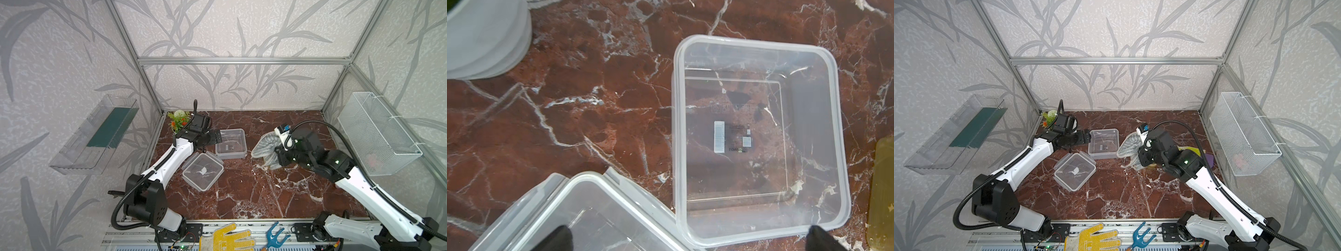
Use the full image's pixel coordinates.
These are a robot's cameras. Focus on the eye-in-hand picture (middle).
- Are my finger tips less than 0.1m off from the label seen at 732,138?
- No.
